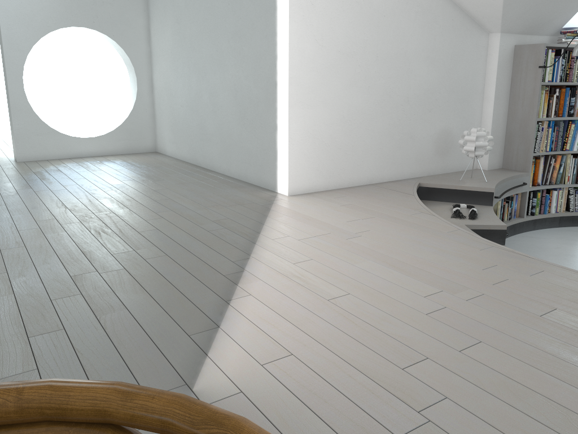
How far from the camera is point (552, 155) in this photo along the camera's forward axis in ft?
19.0

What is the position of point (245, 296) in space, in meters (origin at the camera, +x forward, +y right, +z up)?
(2.30, -0.20, -0.44)

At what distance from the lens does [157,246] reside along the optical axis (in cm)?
300

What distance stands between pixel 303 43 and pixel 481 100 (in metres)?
2.47

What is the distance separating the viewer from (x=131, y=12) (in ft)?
21.3

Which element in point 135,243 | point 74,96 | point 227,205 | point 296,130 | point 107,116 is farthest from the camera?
point 107,116

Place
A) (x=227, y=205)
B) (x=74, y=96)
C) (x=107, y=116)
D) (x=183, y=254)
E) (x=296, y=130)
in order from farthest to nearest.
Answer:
(x=107, y=116) → (x=74, y=96) → (x=296, y=130) → (x=227, y=205) → (x=183, y=254)

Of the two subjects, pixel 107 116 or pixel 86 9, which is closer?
pixel 86 9

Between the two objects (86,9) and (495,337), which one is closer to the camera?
(495,337)

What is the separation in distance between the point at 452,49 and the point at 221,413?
534 centimetres

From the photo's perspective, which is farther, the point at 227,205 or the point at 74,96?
the point at 74,96

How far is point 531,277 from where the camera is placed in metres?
2.55

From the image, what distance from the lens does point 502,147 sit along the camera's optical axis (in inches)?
225

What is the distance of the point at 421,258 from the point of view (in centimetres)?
281

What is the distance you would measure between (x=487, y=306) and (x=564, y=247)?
3.54 meters

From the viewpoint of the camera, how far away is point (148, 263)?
273cm

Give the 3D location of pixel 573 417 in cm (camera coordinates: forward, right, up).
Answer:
(148, 84, -64)

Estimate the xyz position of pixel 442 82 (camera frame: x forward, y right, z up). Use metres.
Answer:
(5.15, 1.58, 1.22)

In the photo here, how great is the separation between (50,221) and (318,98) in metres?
2.34

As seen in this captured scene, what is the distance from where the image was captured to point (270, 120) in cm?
443

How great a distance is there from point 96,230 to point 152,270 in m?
0.93

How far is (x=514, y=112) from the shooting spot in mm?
5578

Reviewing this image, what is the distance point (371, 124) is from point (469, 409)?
348cm
